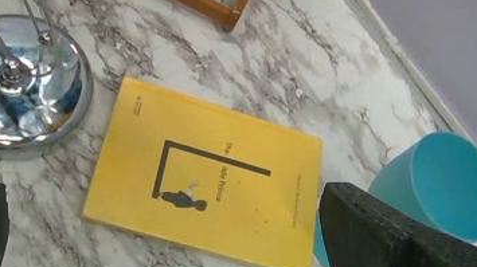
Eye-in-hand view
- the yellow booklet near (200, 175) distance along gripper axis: 8 inches
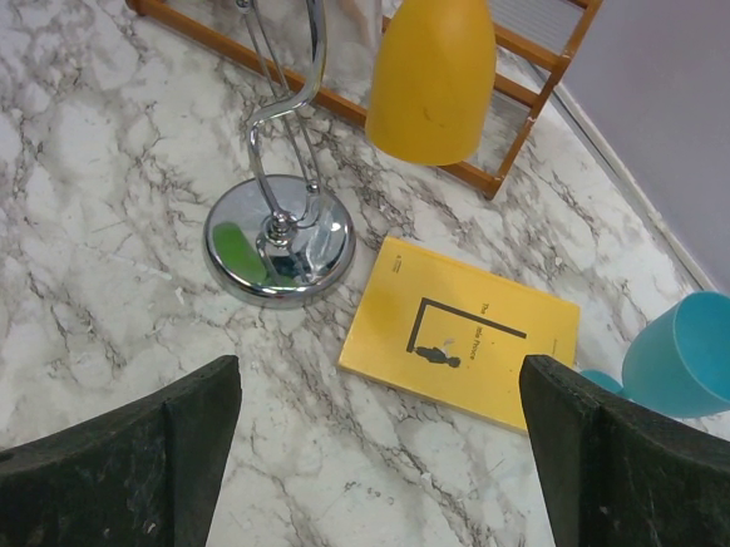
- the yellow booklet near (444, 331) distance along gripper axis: 8 inches
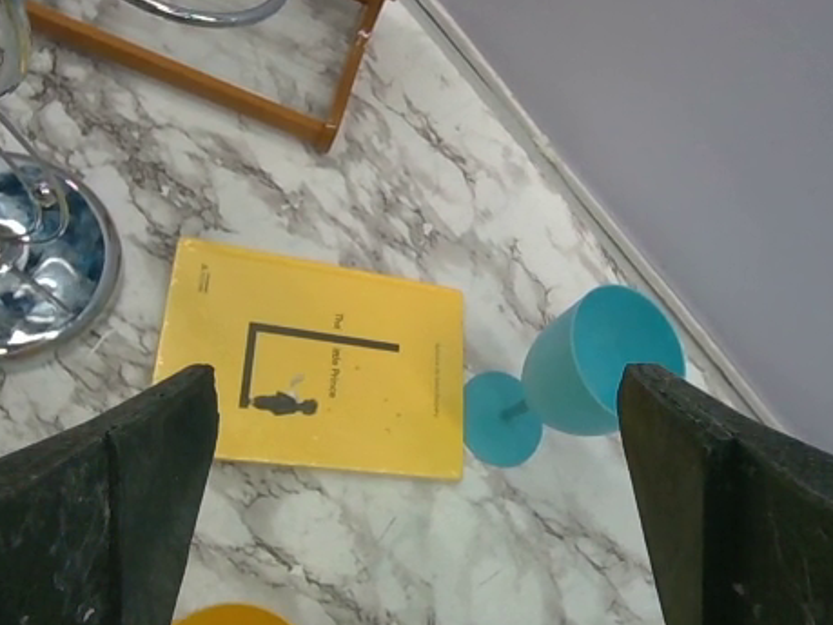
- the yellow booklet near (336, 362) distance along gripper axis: 8 inches
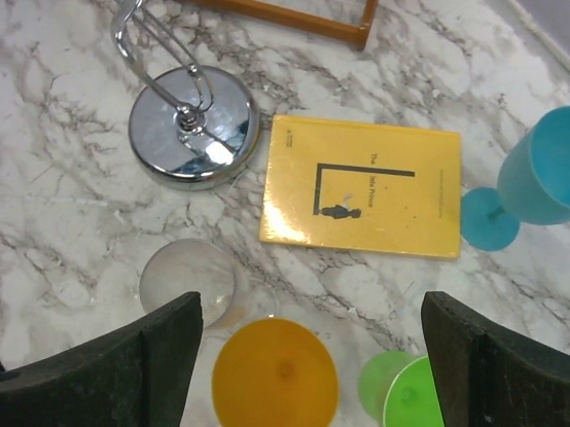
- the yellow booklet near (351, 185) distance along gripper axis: 10 inches
